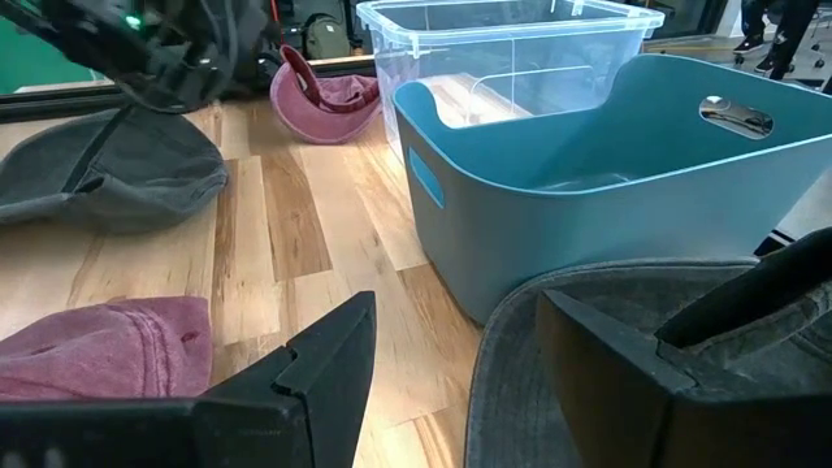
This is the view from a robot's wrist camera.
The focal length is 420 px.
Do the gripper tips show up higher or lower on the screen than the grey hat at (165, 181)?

The gripper tips are lower in the picture.

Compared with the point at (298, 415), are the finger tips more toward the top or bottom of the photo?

The finger tips are nearer the top of the photo than the point at (298, 415).

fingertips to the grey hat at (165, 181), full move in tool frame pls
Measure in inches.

Move the gripper 10.4 inches left, 1.6 inches down and 12.2 inches forward.

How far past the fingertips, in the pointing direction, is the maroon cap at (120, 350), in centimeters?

4.5 centimeters in the pointing direction.

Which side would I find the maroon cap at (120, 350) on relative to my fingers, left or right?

For the maroon cap at (120, 350), it's left.

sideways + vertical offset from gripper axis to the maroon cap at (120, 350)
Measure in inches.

You'd move 5.2 inches left and 1.8 inches down.

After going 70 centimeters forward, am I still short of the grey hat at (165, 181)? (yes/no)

no

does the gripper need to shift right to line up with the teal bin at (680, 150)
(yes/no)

yes

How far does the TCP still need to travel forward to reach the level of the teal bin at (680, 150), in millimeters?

Approx. 285 millimeters.

